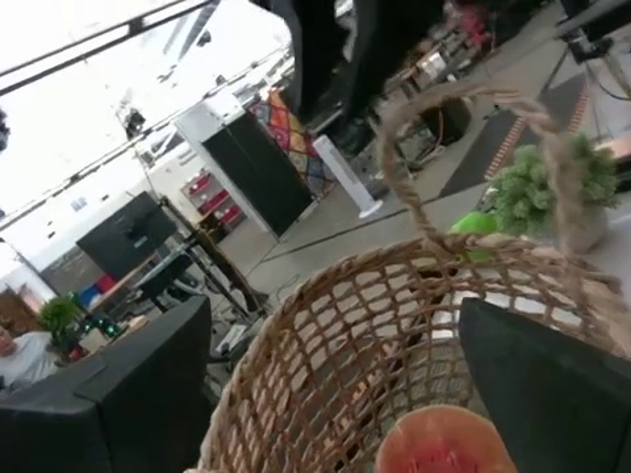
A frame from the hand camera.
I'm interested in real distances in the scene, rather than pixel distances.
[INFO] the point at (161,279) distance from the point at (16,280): 1.32 m.
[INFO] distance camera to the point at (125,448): 0.06 m.
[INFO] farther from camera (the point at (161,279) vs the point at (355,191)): The point at (355,191).
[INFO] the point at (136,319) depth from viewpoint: 2.87 m.
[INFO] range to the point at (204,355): 0.10 m.
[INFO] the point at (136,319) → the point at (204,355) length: 3.07 m.
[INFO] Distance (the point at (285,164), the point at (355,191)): 1.63 m.
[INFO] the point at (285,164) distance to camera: 5.47 m.
